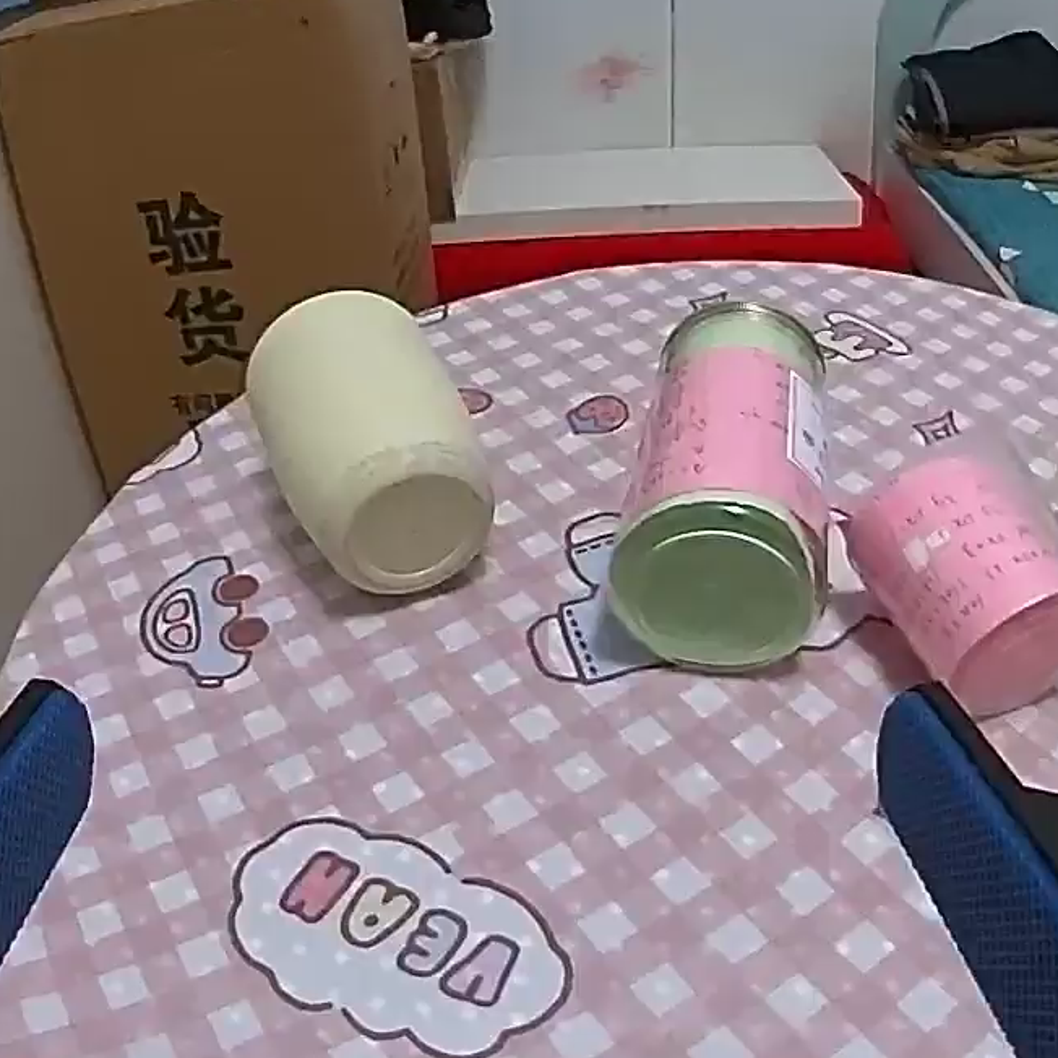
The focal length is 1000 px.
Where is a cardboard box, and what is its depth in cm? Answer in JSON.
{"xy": [224, 164], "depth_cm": 105.6}
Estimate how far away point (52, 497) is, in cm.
120.4
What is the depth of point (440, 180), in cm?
145.4
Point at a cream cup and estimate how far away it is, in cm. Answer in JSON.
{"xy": [369, 463], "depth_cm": 32.2}
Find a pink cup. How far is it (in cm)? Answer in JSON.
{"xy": [971, 578], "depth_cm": 26.1}
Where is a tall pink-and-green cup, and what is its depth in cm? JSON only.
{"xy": [729, 494], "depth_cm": 28.1}
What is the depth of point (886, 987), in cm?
20.7
